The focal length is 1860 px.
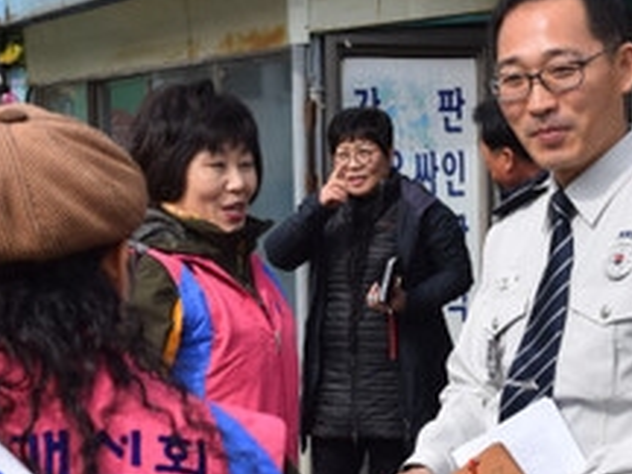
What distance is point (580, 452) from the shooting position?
2831 mm

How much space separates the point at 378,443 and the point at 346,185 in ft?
3.00

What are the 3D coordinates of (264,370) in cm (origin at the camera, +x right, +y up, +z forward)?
(-13, -33, 460)

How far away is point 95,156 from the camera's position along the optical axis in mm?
2100

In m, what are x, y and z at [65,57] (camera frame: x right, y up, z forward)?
(-1.93, 1.39, 14.34)

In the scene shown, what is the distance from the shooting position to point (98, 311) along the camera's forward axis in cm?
211

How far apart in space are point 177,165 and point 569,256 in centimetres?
194

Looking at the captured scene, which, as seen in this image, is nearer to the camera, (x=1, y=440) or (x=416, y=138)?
(x=1, y=440)

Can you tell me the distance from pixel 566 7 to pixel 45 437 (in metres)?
1.26

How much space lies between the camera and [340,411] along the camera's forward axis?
656 centimetres

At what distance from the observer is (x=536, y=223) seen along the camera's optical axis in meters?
3.14

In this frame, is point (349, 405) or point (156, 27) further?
point (156, 27)

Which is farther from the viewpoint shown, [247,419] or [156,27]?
[156,27]

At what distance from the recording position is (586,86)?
2915 mm

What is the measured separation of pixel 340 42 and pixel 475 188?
3.39 feet

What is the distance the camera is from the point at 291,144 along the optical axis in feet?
34.6

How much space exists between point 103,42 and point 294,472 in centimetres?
1142

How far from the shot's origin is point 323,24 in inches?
374

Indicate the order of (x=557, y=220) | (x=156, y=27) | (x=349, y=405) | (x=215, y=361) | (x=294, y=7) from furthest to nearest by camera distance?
1. (x=156, y=27)
2. (x=294, y=7)
3. (x=349, y=405)
4. (x=215, y=361)
5. (x=557, y=220)

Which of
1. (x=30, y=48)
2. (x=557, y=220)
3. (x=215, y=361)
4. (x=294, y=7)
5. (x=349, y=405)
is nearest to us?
(x=557, y=220)

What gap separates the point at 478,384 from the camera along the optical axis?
3.16 meters

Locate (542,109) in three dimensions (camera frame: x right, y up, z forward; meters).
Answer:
(0.36, 0.20, 2.93)

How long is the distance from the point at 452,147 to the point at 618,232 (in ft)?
22.0
